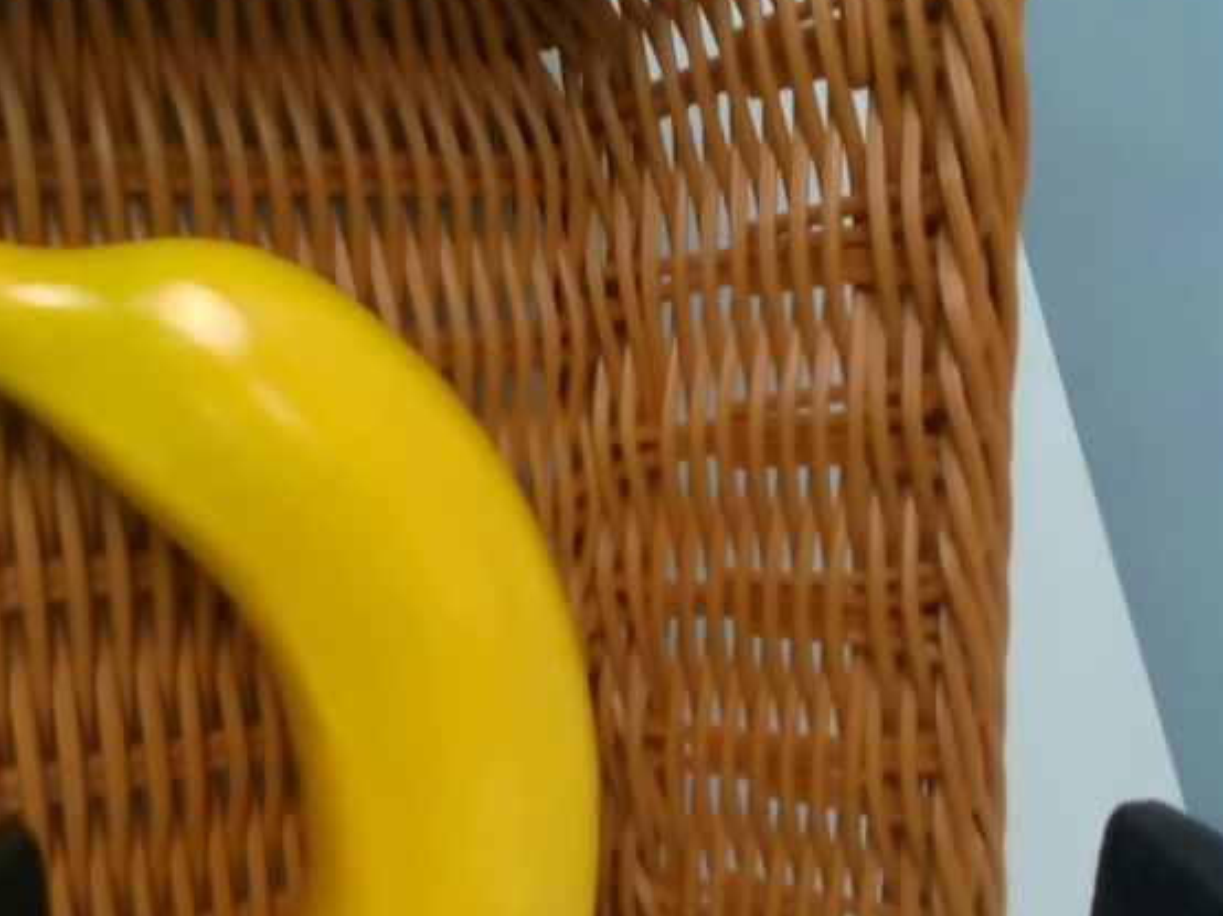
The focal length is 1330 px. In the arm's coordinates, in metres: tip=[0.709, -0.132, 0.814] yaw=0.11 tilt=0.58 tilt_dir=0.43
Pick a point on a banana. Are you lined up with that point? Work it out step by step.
Banana: at (394, 632)
Going straight down, the gripper lands at: (424, 726)
Error right in the image ~ -0.003 m
Error up in the image ~ 0.010 m
Image right, in the arm's axes = (cos(yaw), sin(yaw)) = (cos(0.11), sin(0.11)) = (0.994, 0.110)
Image up, in the arm's axes = (-sin(yaw), cos(yaw)) = (-0.110, 0.994)
Move = error right * image right + error up * image up = -0.003 * (0.994, 0.110) + 0.010 * (-0.110, 0.994) = (-0.004, 0.010) m
Goal = tip + move = (0.709, -0.132) + (-0.004, 0.010) = (0.705, -0.122) m
Length of the move = sqrt((-0.004)**2 + 0.010**2) = 0.011 m
Lined up (within 0.02 m)? 0.011 < 0.02, so yes
